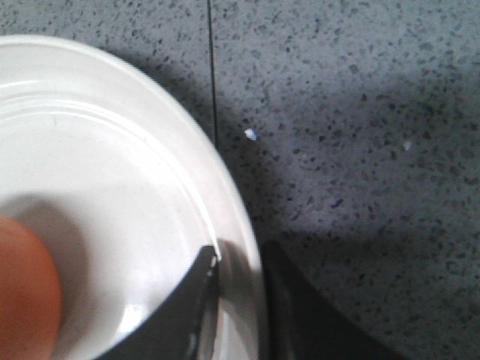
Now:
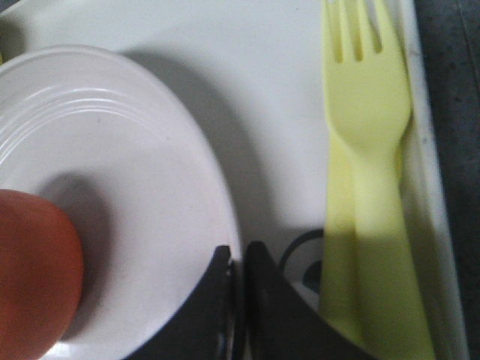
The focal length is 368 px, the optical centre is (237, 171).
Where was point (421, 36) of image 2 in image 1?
out of view
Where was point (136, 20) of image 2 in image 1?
out of view
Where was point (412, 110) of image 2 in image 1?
out of view
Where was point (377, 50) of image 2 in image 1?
out of view
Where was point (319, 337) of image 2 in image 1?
on the gripper
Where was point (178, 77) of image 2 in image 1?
out of view
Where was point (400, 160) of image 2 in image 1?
out of view
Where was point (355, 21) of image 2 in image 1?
out of view
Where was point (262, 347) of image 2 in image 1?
on the gripper
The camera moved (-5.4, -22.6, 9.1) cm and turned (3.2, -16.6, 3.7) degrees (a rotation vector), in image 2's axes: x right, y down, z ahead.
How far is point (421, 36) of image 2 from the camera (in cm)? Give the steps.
Same point in image 1: out of view, so can't triangulate
Estimated depth ≈ 12.1 cm
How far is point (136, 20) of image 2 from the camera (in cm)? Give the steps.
Same point in image 1: out of view, so can't triangulate
Estimated depth ≈ 19.0 cm
